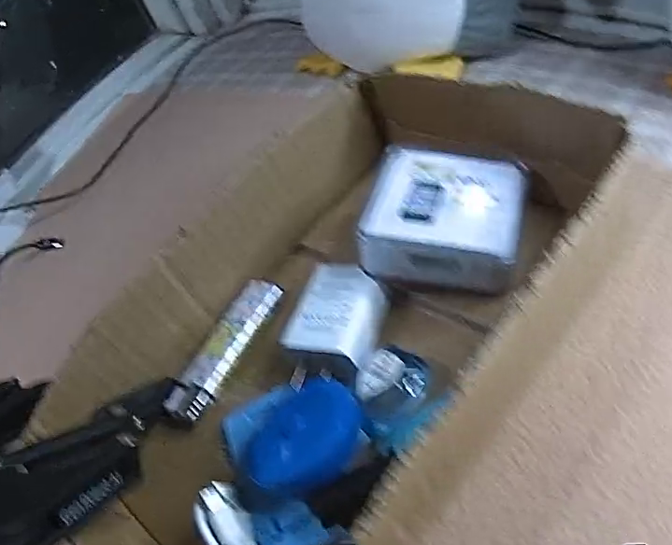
Q: Given the point at (642,107) and the point at (95,370), return the one closer to the camera. Tell me briefly.
A: It's the point at (95,370).
Q: Which one is closer up, the point at (120,277) or the point at (606,355)? Tell me briefly.
A: The point at (606,355) is nearer the lens.
Q: For the log: distance between the point at (642,107) and the point at (95,370)? [millimeters] Tell me briefly.
A: Estimated: 345 millimeters.
Q: Which has the larger depth value, the point at (269,57) or the point at (124,266)? Tell me briefly.
A: The point at (269,57) is deeper.
Q: Next, the distance between the point at (124,266) and the point at (120,277). [millimeters] Tell me briefly.
A: Roughly 10 millimeters.
Q: What's the camera's distance to the point at (634,416)? [millimeters] Tell me briefly.
A: The depth is 197 millimeters.
Q: How far is it from the point at (634,416) over to the point at (606,355)? [millimeters] Tell me briefly.
A: Approximately 31 millimeters.
